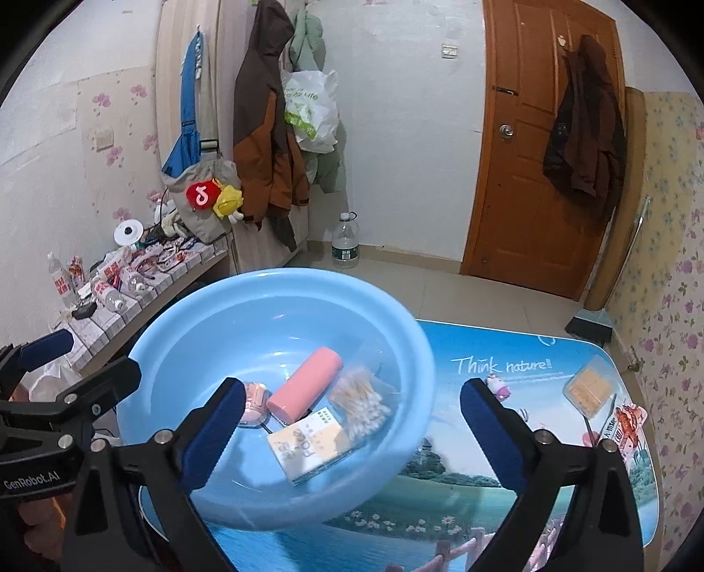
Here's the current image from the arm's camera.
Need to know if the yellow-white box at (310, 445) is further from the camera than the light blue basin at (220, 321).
Nope.

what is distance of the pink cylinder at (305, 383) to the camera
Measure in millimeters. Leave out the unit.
253

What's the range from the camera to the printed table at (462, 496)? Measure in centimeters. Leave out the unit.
17.7

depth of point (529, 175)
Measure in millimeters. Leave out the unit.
1119

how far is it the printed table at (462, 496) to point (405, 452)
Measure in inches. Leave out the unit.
4.7

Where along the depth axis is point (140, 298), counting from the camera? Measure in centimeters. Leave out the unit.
63.4

